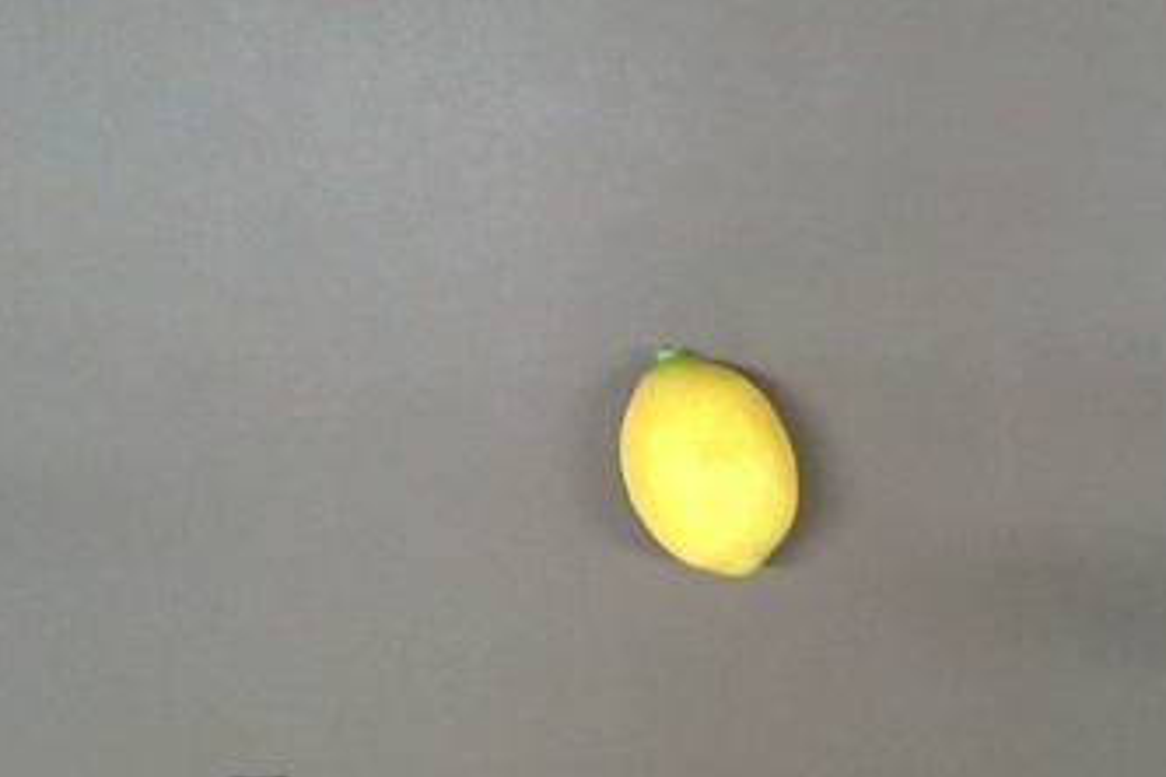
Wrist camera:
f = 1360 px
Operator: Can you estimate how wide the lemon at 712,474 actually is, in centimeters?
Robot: Best guess: 7.4 centimeters.
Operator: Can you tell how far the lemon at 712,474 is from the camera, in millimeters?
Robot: It's roughly 522 millimeters from the lens.
